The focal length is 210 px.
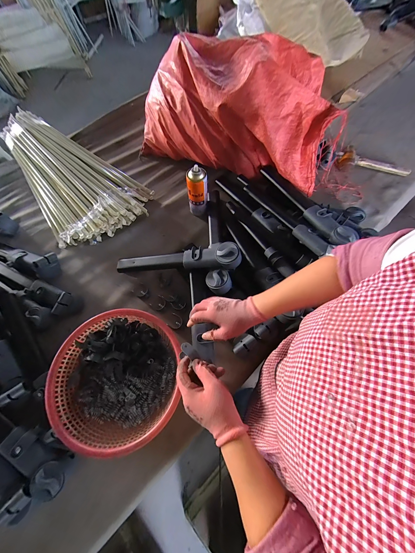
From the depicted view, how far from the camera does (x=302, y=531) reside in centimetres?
25.0

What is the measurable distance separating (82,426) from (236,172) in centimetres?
88.9

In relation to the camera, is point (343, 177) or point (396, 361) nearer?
point (396, 361)

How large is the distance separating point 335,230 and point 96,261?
75.3cm

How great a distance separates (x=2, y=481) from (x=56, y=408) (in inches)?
6.79

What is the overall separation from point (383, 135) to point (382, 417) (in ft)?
4.154

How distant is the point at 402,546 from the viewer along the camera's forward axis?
0.131 m

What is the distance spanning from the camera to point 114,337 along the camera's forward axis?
0.554 m

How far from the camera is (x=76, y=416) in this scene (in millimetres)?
487

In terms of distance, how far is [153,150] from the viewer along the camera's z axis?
0.894 m

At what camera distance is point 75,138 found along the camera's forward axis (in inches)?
37.95

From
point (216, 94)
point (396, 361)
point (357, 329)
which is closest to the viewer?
point (396, 361)

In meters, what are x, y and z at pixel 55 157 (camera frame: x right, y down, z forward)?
(-0.574, -0.451, 0.787)

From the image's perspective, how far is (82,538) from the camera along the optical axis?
0.458m

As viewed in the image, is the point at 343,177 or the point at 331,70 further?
the point at 331,70

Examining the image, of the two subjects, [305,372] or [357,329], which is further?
[305,372]

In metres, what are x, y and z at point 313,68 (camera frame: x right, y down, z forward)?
(0.366, -0.722, 0.724)

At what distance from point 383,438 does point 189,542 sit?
1.471m

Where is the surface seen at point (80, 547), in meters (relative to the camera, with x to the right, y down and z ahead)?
(-0.278, 0.592, 0.456)

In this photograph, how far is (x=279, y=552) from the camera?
0.236m

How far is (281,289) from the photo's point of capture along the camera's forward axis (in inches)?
15.67

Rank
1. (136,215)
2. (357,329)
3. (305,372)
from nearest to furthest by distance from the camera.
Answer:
(357,329), (305,372), (136,215)

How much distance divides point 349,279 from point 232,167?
2.008 feet
